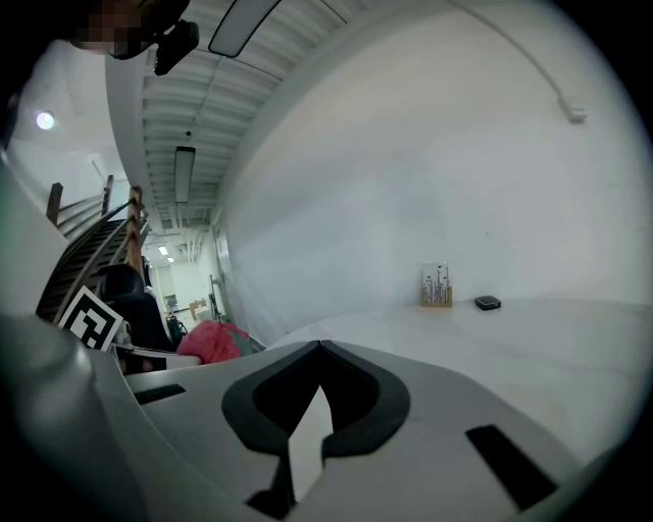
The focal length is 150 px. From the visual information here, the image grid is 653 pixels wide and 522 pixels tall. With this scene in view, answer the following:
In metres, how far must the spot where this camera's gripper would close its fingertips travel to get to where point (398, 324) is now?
0.40

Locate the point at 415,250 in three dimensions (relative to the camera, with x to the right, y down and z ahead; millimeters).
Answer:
(321, -48, 492)

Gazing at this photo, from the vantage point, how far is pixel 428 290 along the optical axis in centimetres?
46.8

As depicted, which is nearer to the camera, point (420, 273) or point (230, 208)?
point (420, 273)

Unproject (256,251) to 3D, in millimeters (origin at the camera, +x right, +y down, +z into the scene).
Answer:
(-610, -114, 1323)

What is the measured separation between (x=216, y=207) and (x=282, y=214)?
220.9cm

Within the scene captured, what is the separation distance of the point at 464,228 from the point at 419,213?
155 millimetres

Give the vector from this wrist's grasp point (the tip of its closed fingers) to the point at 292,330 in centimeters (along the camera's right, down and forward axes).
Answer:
(-23.7, 46.0, 100.6)

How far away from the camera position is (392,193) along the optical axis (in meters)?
0.51

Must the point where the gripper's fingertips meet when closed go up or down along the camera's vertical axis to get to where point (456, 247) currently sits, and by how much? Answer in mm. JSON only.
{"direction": "up", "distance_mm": 106}

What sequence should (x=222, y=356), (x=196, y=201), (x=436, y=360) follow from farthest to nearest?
(x=196, y=201) > (x=436, y=360) > (x=222, y=356)

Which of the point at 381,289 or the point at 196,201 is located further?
the point at 196,201

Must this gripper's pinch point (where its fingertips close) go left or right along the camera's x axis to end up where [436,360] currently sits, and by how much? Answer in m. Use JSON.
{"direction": "right", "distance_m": 0.226}

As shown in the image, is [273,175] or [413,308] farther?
[273,175]

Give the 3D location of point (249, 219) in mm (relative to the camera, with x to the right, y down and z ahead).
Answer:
(-712, -422, 1354)

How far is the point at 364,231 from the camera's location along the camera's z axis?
615 mm

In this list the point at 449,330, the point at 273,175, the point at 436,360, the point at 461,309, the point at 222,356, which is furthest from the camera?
the point at 273,175

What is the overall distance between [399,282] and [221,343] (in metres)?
0.57

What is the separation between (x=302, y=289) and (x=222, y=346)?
2.420ft

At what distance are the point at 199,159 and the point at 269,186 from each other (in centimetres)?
148.2

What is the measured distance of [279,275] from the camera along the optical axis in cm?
111.0

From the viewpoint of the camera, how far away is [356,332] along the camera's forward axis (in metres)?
0.43

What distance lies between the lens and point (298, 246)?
0.91 metres

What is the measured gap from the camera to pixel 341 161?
0.63 meters

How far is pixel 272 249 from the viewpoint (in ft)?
3.66

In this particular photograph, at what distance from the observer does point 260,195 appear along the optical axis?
3.791 feet

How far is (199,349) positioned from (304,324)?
86.1 cm
